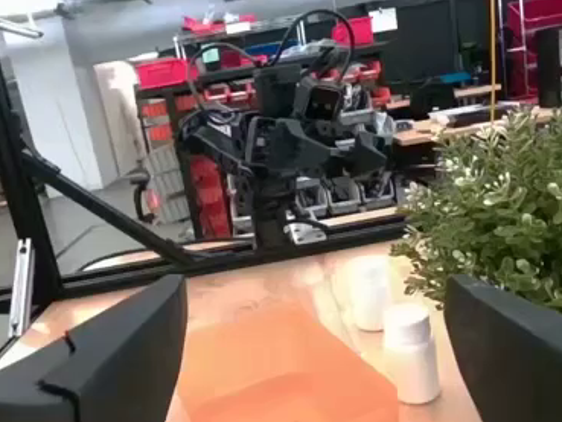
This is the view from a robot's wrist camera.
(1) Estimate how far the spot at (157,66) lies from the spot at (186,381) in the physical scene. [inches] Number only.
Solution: 101.6
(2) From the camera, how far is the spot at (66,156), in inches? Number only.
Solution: 190.8
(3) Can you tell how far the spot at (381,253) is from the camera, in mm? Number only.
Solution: 734
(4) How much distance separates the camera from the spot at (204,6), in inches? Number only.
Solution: 182.2
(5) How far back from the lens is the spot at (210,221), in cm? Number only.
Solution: 291.9
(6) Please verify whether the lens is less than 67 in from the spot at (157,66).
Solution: No.
